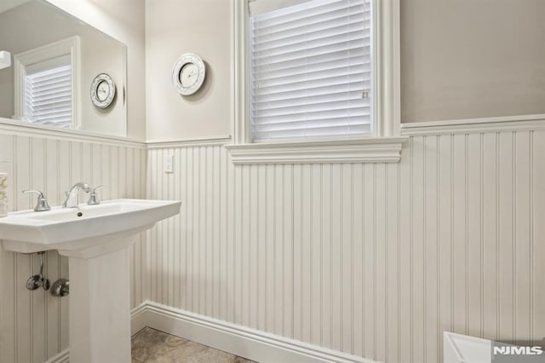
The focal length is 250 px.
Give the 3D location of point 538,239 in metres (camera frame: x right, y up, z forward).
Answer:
(1.07, -0.23, 1.02)

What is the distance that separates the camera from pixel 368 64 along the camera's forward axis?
129 centimetres

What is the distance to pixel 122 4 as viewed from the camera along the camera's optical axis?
165 centimetres

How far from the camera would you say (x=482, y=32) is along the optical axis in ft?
3.54

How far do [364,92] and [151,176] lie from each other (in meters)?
1.49

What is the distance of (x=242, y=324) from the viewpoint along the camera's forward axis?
153cm

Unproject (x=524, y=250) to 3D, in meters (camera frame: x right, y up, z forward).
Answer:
(1.03, -0.28, 1.04)

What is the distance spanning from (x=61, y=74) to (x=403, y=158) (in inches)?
70.3

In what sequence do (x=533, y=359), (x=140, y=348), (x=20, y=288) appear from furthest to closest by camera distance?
(x=140, y=348) → (x=20, y=288) → (x=533, y=359)

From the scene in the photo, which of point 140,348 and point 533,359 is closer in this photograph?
point 533,359

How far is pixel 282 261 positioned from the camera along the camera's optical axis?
4.70 ft

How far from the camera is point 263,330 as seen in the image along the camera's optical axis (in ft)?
4.86

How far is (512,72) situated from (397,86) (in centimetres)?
42

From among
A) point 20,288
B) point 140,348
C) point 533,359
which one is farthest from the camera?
point 140,348

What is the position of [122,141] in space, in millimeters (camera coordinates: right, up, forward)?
(-970, 261, 1644)

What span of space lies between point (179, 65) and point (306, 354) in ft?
6.19

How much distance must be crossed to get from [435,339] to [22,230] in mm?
1705

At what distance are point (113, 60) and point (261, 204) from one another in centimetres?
130

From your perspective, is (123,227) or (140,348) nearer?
(123,227)

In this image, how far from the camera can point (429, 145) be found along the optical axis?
1149 mm

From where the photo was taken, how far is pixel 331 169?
1.32 meters

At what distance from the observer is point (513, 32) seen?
1037 millimetres

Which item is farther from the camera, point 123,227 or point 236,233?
point 236,233
